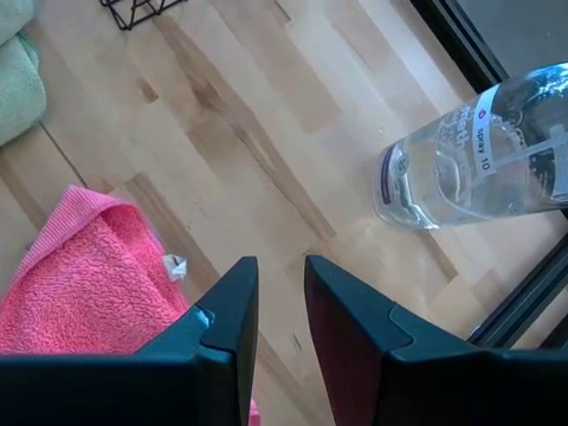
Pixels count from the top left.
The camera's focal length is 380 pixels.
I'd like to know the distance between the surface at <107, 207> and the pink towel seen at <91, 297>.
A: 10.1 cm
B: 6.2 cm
B

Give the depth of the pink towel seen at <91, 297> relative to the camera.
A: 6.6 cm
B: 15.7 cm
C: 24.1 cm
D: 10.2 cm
C

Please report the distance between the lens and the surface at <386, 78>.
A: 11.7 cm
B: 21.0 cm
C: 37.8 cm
C

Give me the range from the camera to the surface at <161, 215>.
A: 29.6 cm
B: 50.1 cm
A

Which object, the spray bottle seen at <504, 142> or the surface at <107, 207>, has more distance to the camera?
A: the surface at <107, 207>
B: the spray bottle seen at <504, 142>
A

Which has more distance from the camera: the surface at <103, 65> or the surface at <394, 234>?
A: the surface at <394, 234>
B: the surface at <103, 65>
A

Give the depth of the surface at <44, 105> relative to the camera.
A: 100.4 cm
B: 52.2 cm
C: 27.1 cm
C

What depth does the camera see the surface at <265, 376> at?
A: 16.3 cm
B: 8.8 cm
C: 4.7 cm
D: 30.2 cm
D

